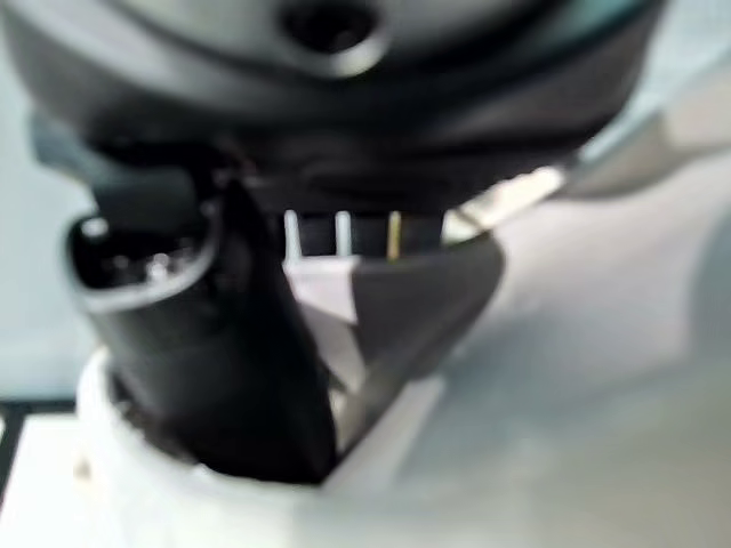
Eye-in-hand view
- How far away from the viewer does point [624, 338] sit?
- 9.6 cm
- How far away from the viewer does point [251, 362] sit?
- 6.2 cm
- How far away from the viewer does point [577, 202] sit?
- 15.0 cm
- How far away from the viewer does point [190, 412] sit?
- 6.4 cm
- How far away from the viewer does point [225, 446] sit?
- 7.1 cm
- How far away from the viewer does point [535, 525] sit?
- 6.3 cm
